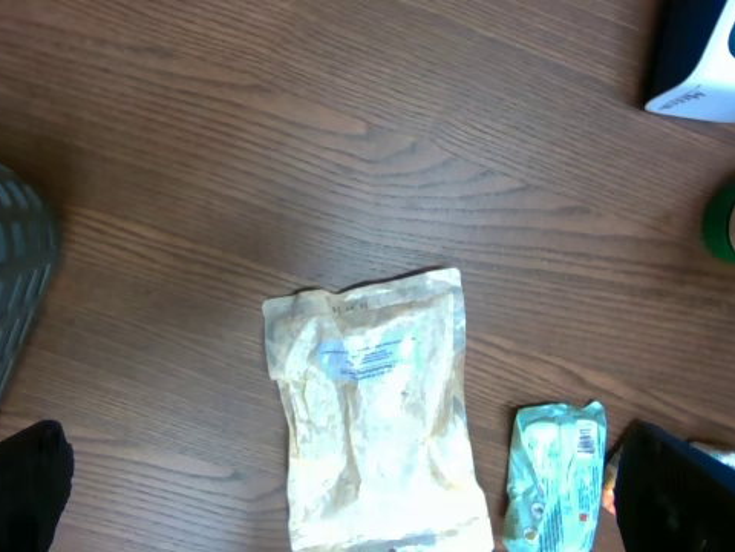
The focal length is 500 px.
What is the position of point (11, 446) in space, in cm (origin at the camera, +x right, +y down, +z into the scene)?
(-5.9, 2.8, 7.6)

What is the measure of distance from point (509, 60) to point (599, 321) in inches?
8.49

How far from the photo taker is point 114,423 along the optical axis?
36.3 cm

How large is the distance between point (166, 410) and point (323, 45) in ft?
0.97

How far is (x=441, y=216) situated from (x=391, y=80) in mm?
107

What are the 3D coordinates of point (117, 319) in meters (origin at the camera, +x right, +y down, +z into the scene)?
(-0.186, 0.032, 0.353)

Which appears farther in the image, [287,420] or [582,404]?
[582,404]

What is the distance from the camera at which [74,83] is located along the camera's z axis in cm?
32.8

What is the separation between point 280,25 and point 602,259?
0.30m

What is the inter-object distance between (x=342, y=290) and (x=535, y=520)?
0.768 ft

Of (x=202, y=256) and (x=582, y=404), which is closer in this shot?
(x=202, y=256)

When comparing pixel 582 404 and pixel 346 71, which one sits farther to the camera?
pixel 582 404

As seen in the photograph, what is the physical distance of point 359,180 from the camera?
14.57 inches

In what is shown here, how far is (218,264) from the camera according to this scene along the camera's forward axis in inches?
14.19

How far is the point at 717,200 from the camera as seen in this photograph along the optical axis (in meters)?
0.42

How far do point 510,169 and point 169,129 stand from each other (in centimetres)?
25.4

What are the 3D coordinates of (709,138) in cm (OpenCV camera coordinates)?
(26.7, -10.8, 41.2)

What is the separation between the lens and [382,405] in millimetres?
365

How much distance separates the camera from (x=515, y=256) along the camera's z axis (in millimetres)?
398

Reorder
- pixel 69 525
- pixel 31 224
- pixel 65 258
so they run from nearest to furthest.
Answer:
pixel 31 224, pixel 65 258, pixel 69 525

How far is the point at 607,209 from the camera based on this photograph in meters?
0.41

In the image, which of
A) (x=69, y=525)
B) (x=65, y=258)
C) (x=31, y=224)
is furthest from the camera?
(x=69, y=525)

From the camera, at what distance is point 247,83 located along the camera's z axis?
0.35 meters
